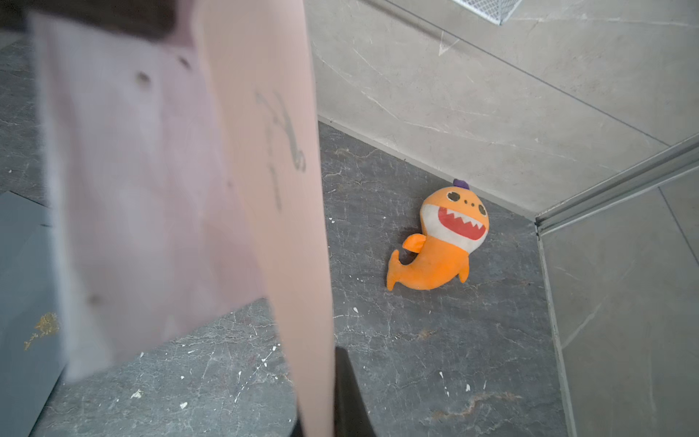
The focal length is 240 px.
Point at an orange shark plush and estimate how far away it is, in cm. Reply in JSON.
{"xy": [455, 220], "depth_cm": 42.0}
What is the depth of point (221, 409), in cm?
29.7
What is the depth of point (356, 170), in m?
0.514
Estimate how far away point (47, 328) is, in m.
0.283
